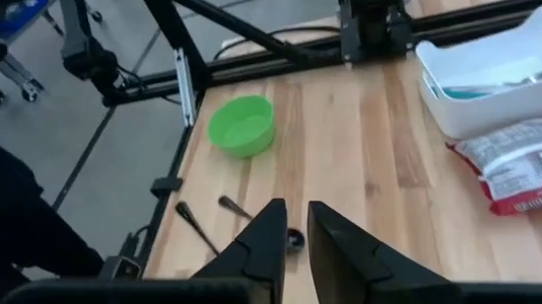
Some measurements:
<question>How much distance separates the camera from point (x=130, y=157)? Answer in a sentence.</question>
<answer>From the viewpoint of this photo, point (x=130, y=157) is 204 cm away.</answer>
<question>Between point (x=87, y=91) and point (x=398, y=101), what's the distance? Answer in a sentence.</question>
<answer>The distance of point (x=87, y=91) from point (x=398, y=101) is about 290 cm.</answer>
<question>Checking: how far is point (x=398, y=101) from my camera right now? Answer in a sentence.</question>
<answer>Point (x=398, y=101) has a depth from the camera of 54 cm.</answer>
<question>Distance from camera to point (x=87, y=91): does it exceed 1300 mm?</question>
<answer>yes</answer>
